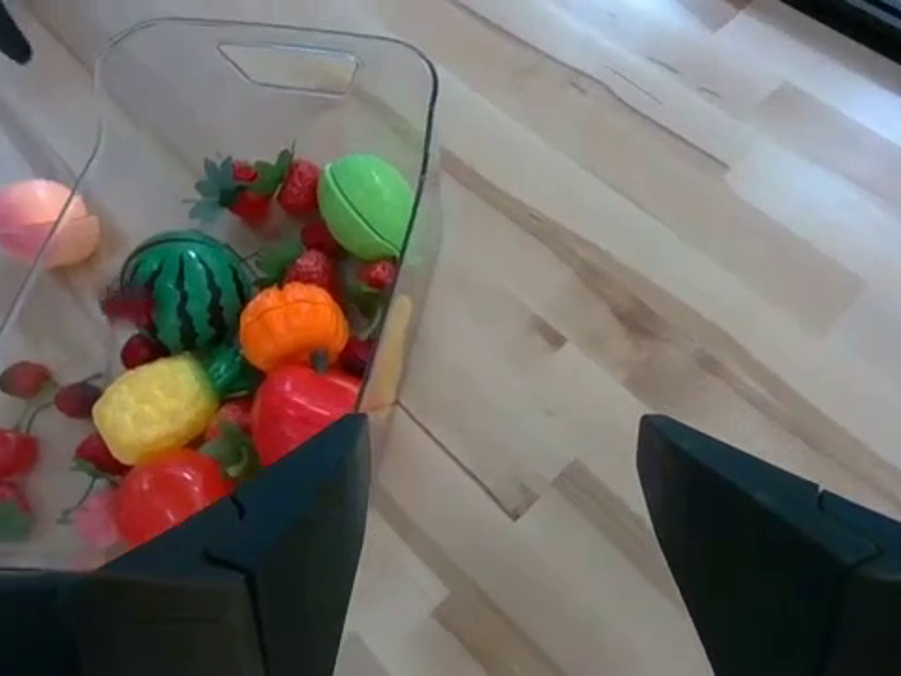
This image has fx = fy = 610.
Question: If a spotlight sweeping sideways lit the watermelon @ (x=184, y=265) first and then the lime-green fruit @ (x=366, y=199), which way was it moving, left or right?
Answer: right

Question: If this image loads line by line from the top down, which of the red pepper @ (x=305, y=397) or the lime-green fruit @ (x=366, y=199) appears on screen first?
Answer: the lime-green fruit

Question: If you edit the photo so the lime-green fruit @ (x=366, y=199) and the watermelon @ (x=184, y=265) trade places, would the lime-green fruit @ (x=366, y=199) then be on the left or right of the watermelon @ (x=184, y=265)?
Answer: left

